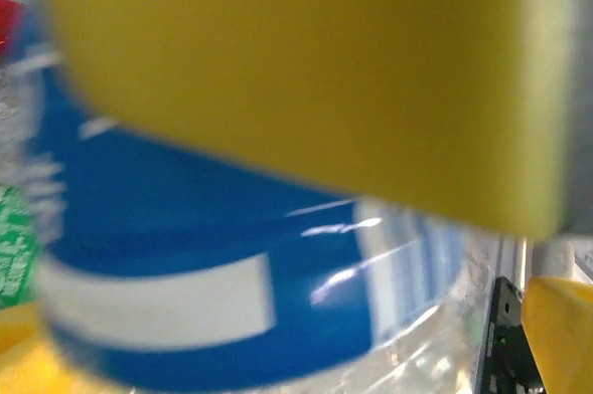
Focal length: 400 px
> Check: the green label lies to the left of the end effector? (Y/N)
Y.
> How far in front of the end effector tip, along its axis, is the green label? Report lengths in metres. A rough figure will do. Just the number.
0.08
